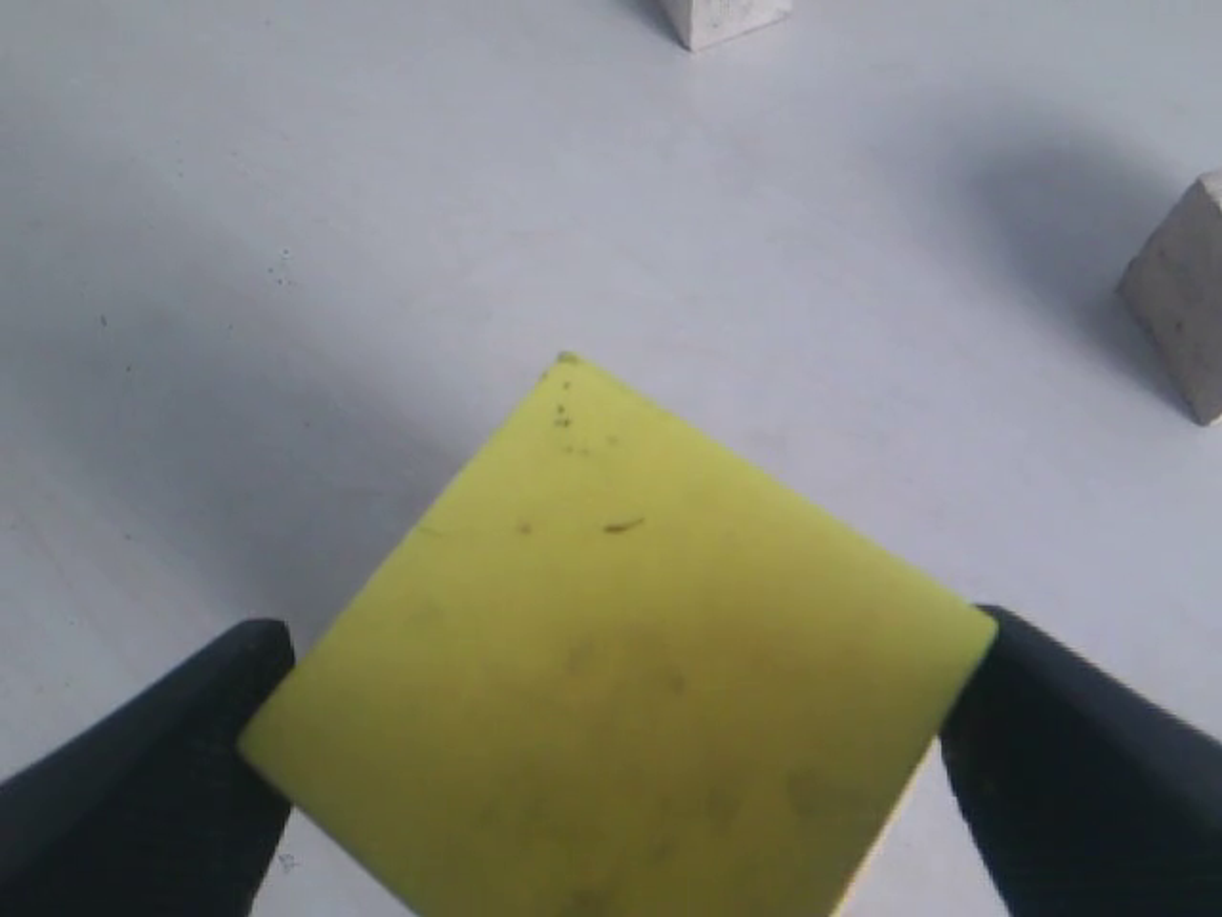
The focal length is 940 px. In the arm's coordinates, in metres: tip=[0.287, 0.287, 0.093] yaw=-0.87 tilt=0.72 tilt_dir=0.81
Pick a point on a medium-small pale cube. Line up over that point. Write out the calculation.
Medium-small pale cube: pixel (1173, 281)
Going straight down, the gripper lands at: (620, 684)
Offset right in the picture ~ 0.140 m
Offset up in the picture ~ 0.113 m
Picture right, in the arm's axes = (cos(yaw), sin(yaw)) = (cos(-0.87), sin(-0.87)) = (0.645, -0.764)
Picture up, in the arm's axes = (-sin(yaw), cos(yaw)) = (0.764, 0.645)
Move = offset right * picture right + offset up * picture up = 0.140 * (0.645, -0.764) + 0.113 * (0.764, 0.645) = (0.177, -0.034) m
Target = tip + move = (0.287, 0.287) + (0.177, -0.034) = (0.464, 0.253) m
Length of the move = sqrt(0.177**2 + (-0.034)**2) = 0.180 m
Lined up before moving (within 0.02 m)? 0.180 >= 0.02, so no
